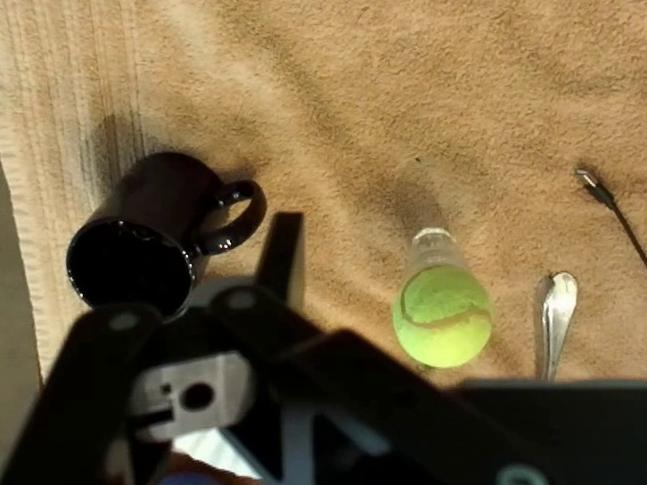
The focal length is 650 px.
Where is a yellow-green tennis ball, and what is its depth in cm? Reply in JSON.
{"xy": [442, 308], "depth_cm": 39.8}
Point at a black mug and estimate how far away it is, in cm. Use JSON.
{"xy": [141, 247], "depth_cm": 45.2}
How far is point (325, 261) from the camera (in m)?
0.51
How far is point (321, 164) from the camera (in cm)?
46.7
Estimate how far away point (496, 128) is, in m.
0.45
